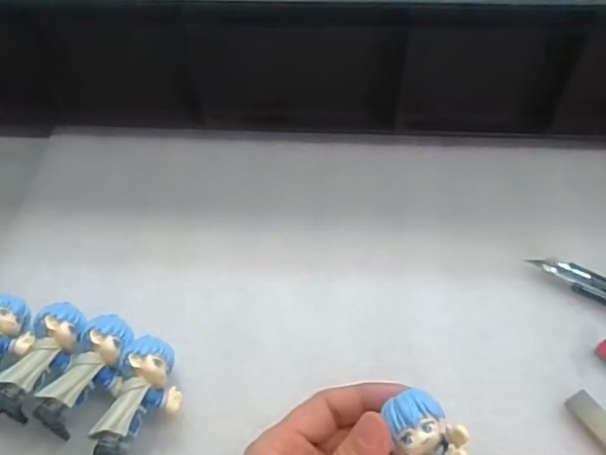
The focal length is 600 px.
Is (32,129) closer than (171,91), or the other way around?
(171,91)

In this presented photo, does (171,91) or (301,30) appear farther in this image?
(171,91)

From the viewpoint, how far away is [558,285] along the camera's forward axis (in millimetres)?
356

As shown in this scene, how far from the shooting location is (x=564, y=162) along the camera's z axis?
411mm

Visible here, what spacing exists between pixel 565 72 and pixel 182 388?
0.297 metres

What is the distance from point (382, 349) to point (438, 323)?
0.036 m

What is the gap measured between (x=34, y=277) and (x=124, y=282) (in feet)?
0.186

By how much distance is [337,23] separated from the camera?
0.352m

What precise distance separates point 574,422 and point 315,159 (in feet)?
0.717

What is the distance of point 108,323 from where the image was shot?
1.065 feet

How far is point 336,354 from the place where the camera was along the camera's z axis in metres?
0.342

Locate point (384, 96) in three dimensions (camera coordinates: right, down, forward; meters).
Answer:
(0.054, -0.089, 0.391)

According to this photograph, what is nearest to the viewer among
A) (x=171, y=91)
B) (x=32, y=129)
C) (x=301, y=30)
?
(x=301, y=30)

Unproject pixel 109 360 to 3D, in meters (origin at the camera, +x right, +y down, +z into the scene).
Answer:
(-0.103, 0.069, 0.319)

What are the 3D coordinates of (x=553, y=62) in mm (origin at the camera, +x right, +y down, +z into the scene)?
(155, -104, 366)

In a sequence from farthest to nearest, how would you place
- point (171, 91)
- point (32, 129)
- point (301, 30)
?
point (32, 129) → point (171, 91) → point (301, 30)

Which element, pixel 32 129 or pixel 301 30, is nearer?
pixel 301 30

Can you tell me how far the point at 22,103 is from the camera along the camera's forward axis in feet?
1.392

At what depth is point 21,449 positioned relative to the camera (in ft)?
1.033

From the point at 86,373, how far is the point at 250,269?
0.371 feet

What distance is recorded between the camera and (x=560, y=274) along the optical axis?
1.176 ft

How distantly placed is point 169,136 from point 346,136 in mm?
132

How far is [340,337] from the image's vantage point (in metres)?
0.347
